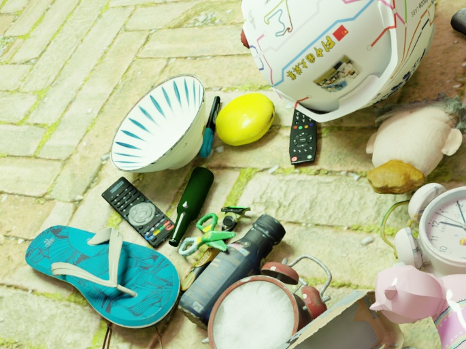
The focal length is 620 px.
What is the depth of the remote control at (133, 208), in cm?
90.1
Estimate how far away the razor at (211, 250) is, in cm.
81.4
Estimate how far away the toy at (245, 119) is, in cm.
92.1
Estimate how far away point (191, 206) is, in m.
0.846
